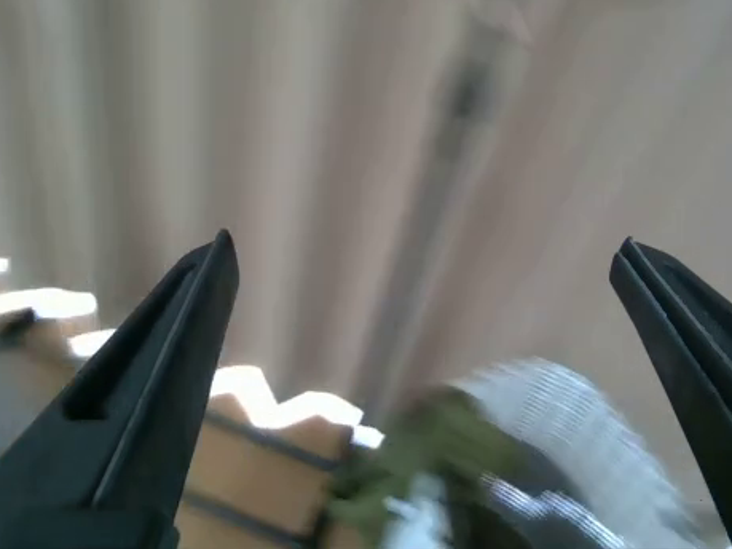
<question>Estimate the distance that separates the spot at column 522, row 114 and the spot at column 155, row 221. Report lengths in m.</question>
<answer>Straight line: 0.625 metres.</answer>
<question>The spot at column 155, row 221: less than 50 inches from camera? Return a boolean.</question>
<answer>True</answer>
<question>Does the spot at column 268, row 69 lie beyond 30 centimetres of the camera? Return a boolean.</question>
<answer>True</answer>
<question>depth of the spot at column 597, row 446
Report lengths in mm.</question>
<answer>I'd say 687 millimetres.</answer>
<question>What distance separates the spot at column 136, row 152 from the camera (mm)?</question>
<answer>Depth: 809 millimetres.</answer>
